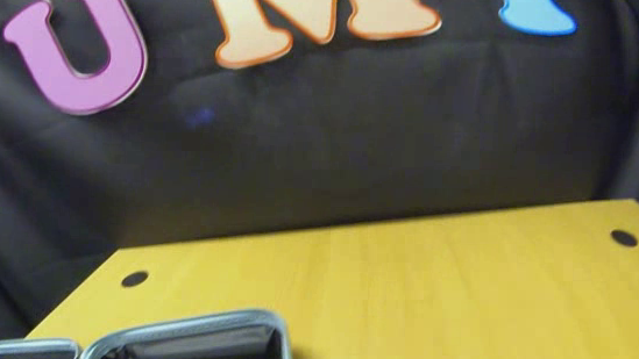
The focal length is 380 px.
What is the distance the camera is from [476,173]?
62.8 cm

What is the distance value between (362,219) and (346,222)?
3.1 cm

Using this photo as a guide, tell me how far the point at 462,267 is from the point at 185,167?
496 mm

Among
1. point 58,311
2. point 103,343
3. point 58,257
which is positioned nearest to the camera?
point 103,343

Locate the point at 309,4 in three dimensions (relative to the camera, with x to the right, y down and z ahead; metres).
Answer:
(0.009, -0.326, 0.548)

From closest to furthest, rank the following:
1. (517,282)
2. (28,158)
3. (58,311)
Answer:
(517,282), (58,311), (28,158)

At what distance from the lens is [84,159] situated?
621 mm

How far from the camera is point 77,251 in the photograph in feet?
2.296

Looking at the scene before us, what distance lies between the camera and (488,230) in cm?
59.6

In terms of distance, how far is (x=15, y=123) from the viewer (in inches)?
22.55

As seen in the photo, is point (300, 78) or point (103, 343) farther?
point (300, 78)

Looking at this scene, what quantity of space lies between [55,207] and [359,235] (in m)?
0.637

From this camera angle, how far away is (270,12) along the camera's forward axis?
1.807 feet

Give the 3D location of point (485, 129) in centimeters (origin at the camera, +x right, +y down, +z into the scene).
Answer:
(29.3, -11.2, 59.9)

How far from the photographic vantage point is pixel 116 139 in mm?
612

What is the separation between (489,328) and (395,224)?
31.5 centimetres

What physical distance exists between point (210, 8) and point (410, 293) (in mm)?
571

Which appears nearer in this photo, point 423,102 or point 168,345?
point 168,345

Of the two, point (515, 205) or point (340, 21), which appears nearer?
point (340, 21)

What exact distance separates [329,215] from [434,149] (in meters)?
0.233

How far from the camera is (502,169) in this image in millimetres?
622

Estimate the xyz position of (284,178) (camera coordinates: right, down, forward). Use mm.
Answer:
(-60, -2, 646)

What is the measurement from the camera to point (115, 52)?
0.548 m
